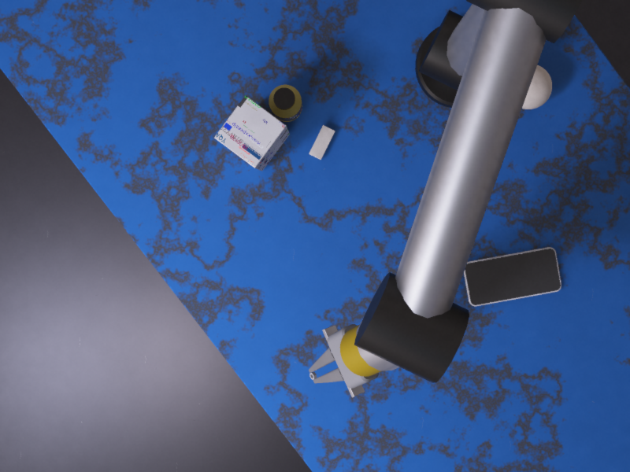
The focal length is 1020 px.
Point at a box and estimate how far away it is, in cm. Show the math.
Location: (253, 134)
Endpoints: (237, 154), (269, 112)
Size in the image = √((269 - 237)² + (154 - 112)²) = 53 px
Physical size ≈ 6.9 cm
Distance from the camera = focal length × physical size / size in the image = 1020 × 6.9 / 53 = 132.8 cm
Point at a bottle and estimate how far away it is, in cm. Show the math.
Location: (285, 103)
Endpoints: (269, 103), (301, 103)
Size in the image = 301 - 269 = 32 px
Physical size ≈ 4.4 cm
Distance from the camera = focal length × physical size / size in the image = 1020 × 4.4 / 32 = 140.2 cm
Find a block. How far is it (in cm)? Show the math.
Location: (321, 142)
Endpoints: (315, 156), (329, 128)
Size in the image = √((329 - 315)² + (156 - 128)²) = 31 px
Physical size ≈ 4.7 cm
Distance from the camera = focal length × physical size / size in the image = 1020 × 4.7 / 31 = 154.6 cm
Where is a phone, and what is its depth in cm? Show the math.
Location: (512, 276)
Endpoints: (466, 284), (558, 268)
Size in the image = √((558 - 466)² + (284 - 268)²) = 93 px
Physical size ≈ 14.0 cm
Distance from the camera = focal length × physical size / size in the image = 1020 × 14.0 / 93 = 153.5 cm
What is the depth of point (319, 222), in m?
1.54
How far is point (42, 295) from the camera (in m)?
2.29
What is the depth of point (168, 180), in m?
1.54
